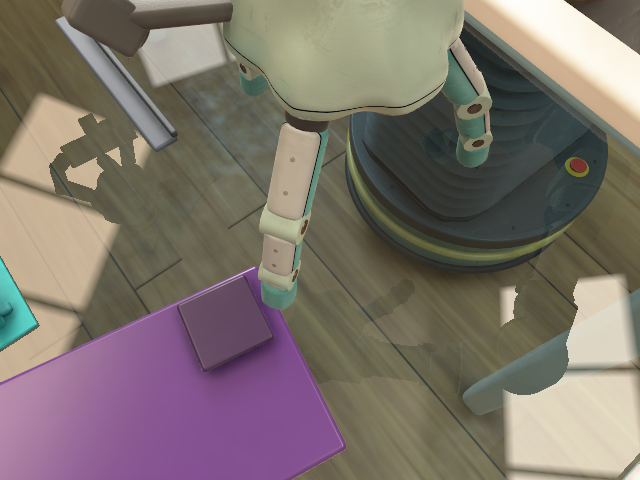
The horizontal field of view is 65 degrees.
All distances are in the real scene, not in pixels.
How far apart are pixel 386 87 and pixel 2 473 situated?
1.130 feet

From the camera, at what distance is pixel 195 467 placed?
1.085 ft

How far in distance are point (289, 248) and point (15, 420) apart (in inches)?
10.09

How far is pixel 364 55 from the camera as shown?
163 millimetres

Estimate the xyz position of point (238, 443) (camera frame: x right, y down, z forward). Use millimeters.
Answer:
(-55, 136, 337)

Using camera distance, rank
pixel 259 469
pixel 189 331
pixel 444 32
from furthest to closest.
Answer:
pixel 189 331, pixel 259 469, pixel 444 32

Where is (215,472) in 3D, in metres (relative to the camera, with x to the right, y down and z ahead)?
(-0.068, 0.152, 0.330)

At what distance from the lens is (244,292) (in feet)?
1.217

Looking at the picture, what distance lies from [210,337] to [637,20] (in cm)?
66.5

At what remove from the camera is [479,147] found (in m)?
0.285

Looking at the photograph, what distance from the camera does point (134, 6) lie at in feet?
0.589

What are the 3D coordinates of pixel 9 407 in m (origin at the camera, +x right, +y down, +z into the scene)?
(-0.213, 0.115, 0.346)

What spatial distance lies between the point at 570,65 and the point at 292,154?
0.383 m

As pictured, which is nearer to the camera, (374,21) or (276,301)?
(374,21)

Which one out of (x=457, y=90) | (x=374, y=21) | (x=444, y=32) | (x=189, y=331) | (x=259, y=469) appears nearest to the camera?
(x=374, y=21)

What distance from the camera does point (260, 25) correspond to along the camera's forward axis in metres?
0.175

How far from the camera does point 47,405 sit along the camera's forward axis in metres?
0.346

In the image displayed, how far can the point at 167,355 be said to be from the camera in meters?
0.362

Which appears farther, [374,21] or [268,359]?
[268,359]

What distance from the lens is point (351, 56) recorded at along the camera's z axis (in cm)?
16.4

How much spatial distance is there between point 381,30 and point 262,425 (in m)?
0.272

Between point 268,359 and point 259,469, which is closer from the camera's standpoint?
point 259,469

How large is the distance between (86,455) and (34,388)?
0.203 feet
